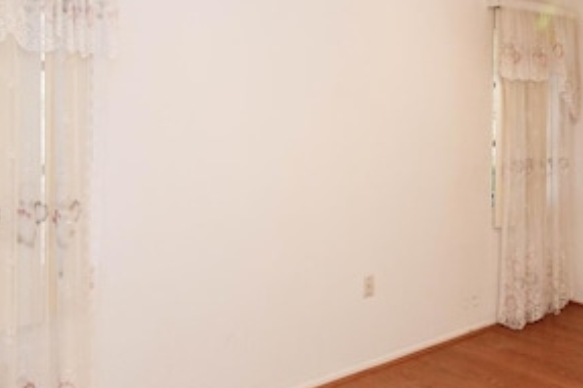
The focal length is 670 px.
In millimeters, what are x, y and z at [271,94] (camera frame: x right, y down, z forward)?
(-75, -457, 3336)

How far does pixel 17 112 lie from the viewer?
2596 millimetres

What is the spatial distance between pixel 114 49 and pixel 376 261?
1742 millimetres

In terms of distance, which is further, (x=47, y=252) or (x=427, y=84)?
(x=427, y=84)

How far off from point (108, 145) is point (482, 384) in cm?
216

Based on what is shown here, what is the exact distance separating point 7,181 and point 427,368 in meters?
2.30

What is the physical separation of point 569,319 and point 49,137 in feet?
11.3

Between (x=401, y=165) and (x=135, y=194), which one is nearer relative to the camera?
(x=135, y=194)

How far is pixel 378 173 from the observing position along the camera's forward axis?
12.4 ft

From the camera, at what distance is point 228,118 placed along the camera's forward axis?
126 inches

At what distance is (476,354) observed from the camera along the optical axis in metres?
3.89

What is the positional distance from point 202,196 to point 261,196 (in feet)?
1.00

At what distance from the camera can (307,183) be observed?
3.48 meters

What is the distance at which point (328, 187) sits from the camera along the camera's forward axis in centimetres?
355

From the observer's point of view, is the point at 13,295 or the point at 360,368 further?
the point at 360,368

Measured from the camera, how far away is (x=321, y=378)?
3.56 m

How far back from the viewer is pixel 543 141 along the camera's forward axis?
442 cm

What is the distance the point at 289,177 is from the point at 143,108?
0.77m

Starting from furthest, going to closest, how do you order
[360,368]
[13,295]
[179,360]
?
[360,368] > [179,360] > [13,295]

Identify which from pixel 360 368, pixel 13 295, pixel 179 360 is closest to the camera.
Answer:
pixel 13 295

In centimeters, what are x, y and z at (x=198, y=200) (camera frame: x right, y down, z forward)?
(-39, 4, 313)

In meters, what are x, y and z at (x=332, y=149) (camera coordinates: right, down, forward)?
(0.22, -0.23, 3.57)

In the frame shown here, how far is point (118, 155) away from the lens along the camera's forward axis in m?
2.92
